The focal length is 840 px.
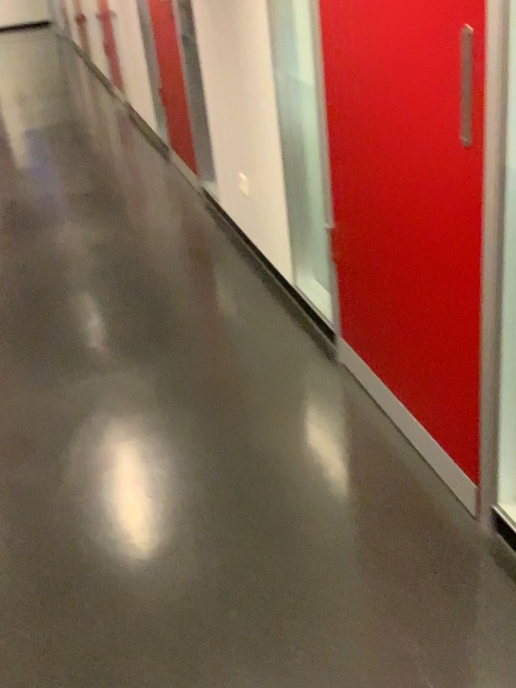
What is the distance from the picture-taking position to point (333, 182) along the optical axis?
8.48 feet

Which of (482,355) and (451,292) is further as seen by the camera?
(451,292)

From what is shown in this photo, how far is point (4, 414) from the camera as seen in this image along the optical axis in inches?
111

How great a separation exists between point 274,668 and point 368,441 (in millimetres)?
868

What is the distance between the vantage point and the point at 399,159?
82.2 inches

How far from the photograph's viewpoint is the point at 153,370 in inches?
119

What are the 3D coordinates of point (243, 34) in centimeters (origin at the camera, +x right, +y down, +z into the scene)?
(-6, -120, 326)

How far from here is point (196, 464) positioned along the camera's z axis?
2446 millimetres

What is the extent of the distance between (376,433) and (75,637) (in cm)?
105

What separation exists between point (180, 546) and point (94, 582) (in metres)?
0.23

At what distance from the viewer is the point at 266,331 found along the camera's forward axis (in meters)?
3.19

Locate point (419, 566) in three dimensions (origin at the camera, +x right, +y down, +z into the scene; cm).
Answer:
(38, 52, 195)

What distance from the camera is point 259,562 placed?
6.67ft

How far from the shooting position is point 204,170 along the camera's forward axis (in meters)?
4.84

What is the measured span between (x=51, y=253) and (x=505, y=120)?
3.11m

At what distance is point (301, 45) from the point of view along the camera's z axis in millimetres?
2768

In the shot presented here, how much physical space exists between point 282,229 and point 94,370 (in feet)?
3.19

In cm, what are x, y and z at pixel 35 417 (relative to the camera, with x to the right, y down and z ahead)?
(-74, 25, 279)

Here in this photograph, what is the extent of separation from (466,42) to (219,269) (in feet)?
7.50
